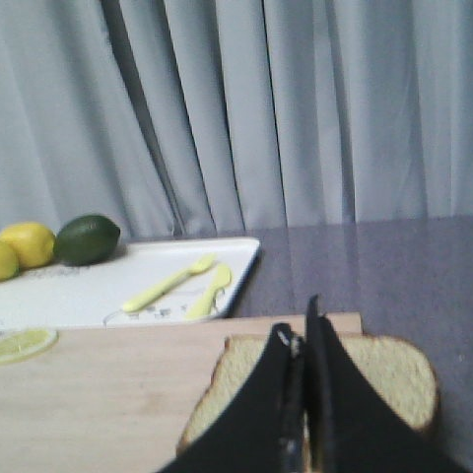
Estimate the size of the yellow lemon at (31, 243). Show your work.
True size: about 6.7 cm
Edges: (16, 224), (47, 263)
Size in pixels = sqrt((47 - 16)^2 + (263 - 224)^2) = 50 px
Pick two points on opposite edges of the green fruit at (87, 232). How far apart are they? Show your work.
True size: about 6.8 cm
Edges: (87, 215), (87, 264)
Size in pixels = 264 - 215 = 49 px
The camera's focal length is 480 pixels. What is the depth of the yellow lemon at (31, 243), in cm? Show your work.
Depth = focal length * true size / size in pixels = 480 * 6.7 / 50 = 64.3 cm
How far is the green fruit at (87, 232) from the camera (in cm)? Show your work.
Depth = focal length * true size / size in pixels = 480 * 6.8 / 49 = 66.6 cm
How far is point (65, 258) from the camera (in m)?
0.669
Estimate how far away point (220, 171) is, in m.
0.788
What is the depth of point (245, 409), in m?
0.077
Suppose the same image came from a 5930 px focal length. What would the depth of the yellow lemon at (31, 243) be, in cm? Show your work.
Depth = focal length * true size / size in pixels = 5930 * 6.7 / 50 = 794.6 cm
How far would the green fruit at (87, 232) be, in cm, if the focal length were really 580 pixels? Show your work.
Depth = focal length * true size / size in pixels = 580 * 6.8 / 49 = 80.5 cm
